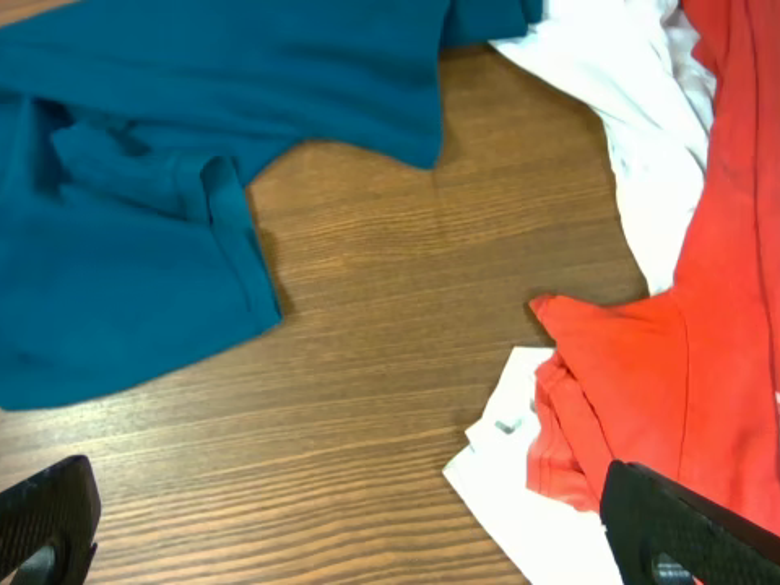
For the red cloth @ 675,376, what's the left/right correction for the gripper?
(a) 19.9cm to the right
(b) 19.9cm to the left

(a) 19.9cm to the right

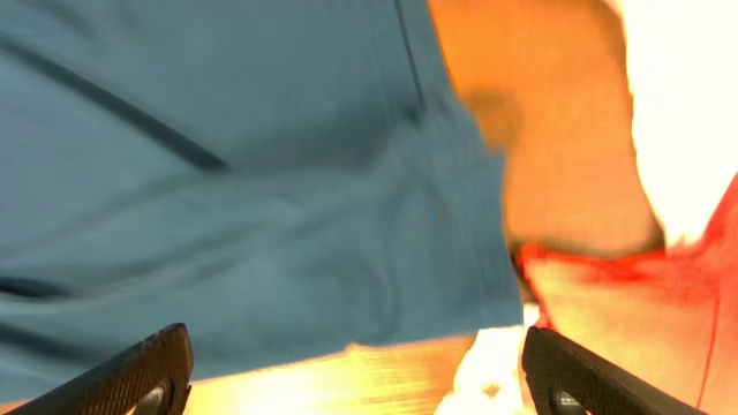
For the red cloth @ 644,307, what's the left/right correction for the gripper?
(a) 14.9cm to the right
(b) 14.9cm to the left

(a) 14.9cm to the right

